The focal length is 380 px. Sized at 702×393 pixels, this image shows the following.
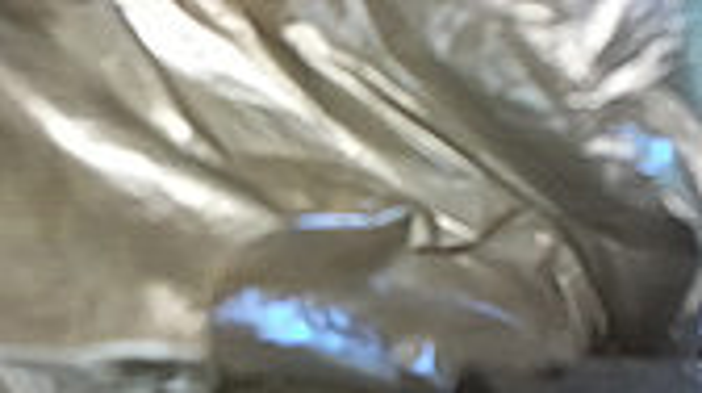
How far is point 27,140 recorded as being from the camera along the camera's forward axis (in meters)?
0.159

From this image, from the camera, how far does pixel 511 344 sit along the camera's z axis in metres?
0.147

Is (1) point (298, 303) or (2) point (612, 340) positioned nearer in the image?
(1) point (298, 303)

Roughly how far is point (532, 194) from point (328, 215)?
0.093 metres

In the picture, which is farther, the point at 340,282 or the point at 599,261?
the point at 599,261

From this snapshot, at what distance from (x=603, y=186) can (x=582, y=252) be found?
0.030 m

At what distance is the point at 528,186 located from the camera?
0.558 ft

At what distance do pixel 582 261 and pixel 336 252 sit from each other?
11.0 cm

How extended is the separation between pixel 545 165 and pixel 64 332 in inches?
8.36

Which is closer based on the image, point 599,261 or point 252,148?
point 599,261

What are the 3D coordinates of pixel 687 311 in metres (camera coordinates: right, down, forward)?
(0.138, 0.047, 0.155)

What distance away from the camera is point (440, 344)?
0.138m

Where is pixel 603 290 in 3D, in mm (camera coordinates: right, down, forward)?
(110, 41, 165)

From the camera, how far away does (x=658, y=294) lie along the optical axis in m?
0.160

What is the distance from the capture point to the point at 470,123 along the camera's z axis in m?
0.172

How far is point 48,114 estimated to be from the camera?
163mm

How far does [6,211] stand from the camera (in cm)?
15.3
